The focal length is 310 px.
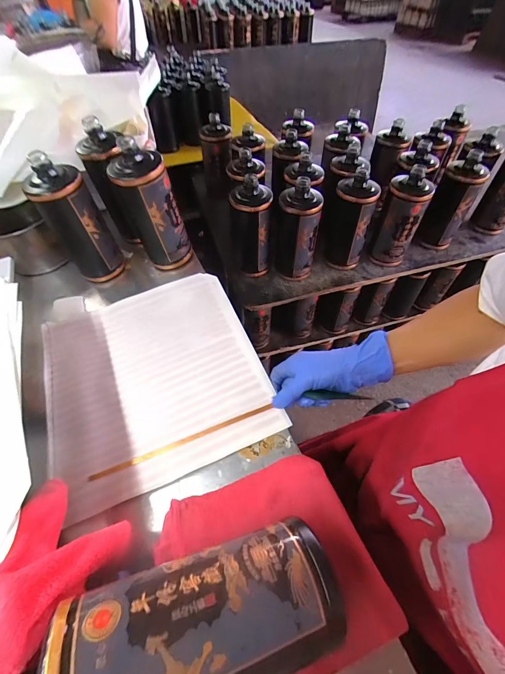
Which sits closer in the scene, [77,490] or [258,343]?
[77,490]

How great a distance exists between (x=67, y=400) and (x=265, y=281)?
425 millimetres

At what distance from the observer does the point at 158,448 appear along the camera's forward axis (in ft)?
1.209

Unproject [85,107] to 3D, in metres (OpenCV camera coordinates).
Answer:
(-0.352, -0.482, 0.655)

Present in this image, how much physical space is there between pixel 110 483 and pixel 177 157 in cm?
117.4

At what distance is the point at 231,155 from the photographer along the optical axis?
762 mm

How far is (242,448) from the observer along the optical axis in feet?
1.198

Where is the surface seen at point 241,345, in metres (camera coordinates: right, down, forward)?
(-0.015, 0.011, 0.444)

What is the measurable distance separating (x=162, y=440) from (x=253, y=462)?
11.2 cm

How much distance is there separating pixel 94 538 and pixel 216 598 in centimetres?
11.9

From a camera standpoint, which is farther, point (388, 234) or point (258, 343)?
point (258, 343)

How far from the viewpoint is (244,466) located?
0.356m

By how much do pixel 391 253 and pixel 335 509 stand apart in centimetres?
55.1

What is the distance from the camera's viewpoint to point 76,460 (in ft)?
1.197

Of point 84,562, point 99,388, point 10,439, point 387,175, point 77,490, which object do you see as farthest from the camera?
point 387,175

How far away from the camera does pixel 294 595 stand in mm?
191

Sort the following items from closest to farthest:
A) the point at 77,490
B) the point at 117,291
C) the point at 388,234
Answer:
the point at 77,490
the point at 117,291
the point at 388,234

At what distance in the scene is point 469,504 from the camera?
0.794 feet

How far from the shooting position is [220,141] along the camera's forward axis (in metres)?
0.758

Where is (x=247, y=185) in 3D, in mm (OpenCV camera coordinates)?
(-9, -267, 550)

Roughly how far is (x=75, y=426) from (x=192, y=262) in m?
0.326

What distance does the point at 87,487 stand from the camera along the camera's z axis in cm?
34.7
